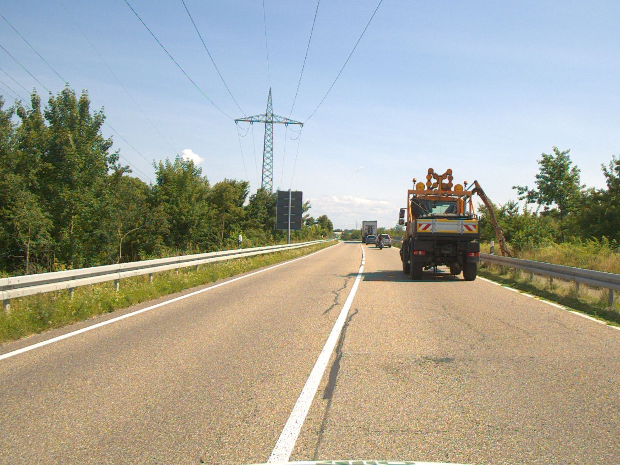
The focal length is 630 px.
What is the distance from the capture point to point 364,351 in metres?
8.18

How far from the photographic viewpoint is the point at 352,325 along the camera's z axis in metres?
10.4

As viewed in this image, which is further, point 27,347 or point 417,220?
point 417,220

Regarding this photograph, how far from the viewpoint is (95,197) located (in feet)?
110

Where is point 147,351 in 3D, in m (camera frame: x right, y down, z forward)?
(-2.06, 1.44, 8.07)

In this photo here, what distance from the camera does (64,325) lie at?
9899 millimetres

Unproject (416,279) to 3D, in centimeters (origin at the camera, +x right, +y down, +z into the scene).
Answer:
(359, 150, 2100)

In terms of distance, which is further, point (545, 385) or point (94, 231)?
point (94, 231)

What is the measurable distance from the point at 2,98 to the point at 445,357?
21252 millimetres

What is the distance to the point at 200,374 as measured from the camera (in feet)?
22.8

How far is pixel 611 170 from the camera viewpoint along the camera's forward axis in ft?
122

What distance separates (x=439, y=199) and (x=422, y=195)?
0.81 metres

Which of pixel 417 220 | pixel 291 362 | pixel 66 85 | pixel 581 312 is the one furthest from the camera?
pixel 66 85

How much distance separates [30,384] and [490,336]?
6.28 metres

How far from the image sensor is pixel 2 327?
8602 mm

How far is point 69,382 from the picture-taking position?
21.0ft

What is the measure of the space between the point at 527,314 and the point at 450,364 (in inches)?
202

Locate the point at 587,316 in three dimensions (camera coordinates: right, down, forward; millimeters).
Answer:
(5266, 1510, 11713)

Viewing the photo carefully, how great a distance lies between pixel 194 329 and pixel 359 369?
3.63 m

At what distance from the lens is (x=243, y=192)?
6236 centimetres

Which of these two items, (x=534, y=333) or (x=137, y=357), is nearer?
(x=137, y=357)

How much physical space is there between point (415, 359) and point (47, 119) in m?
24.6

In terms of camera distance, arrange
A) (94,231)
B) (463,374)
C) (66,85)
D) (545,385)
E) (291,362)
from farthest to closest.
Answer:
(94,231) → (66,85) → (291,362) → (463,374) → (545,385)
